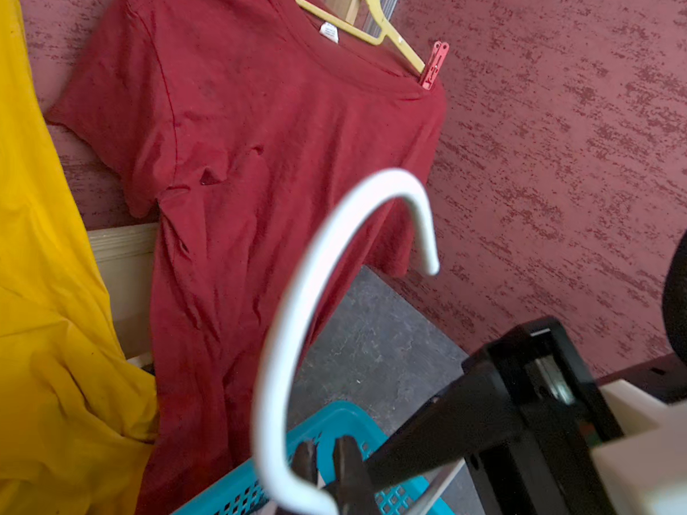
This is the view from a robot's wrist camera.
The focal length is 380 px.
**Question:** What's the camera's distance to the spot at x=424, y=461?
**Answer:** About 127 mm from the camera.

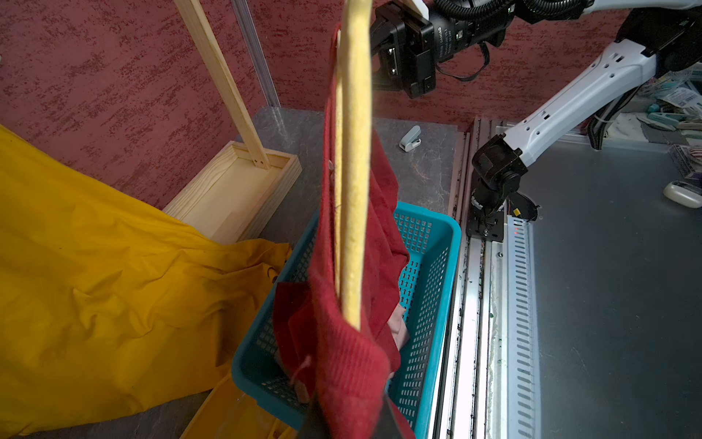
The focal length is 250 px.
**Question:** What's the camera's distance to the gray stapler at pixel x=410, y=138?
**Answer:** About 696 mm from the camera.

